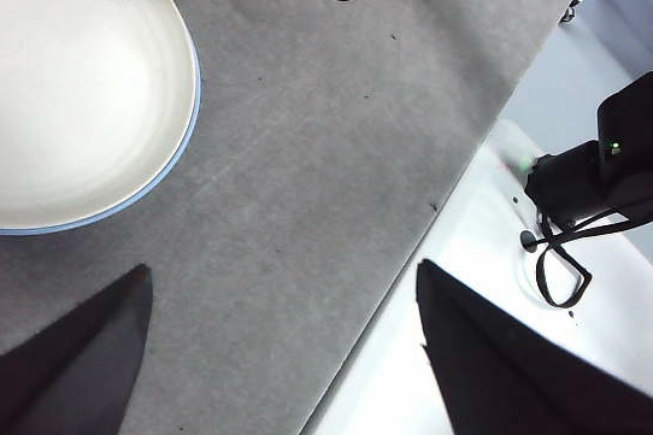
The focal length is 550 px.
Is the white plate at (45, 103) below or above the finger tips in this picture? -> The white plate at (45, 103) appears above the finger tips in the picture.
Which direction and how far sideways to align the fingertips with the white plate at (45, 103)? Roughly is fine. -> 14 centimeters to the left.
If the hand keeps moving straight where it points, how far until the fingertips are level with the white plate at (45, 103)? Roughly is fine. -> Something like 19 centimeters.
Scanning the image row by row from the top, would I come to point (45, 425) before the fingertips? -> No.
